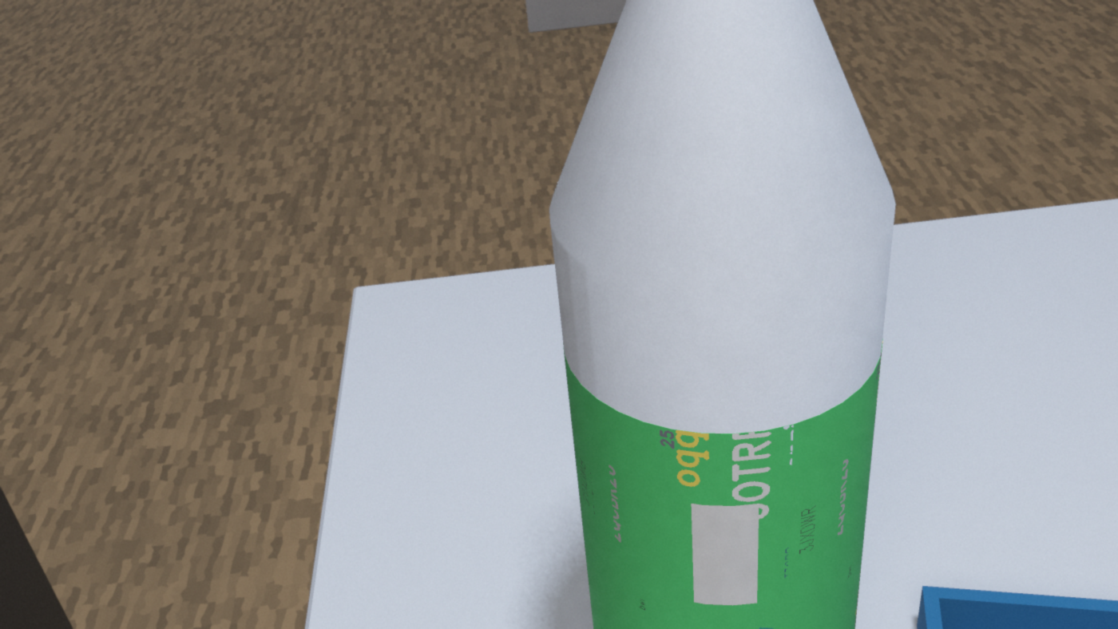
camera to the surface at <1012, 517> longer than camera to the surface at <826, 464>?
A. No
B. Yes
-> B. Yes
How far apart are the surface at <826, 464> and the surface at <702, 33> in real space, point to point?
A. 20 centimeters
B. 10 centimeters
-> B. 10 centimeters
How far from the camera would you say the surface at <294, 286> is?
A. 236 centimeters
B. 976 centimeters
C. 480 centimeters
D. 1985 centimeters
-> A. 236 centimeters
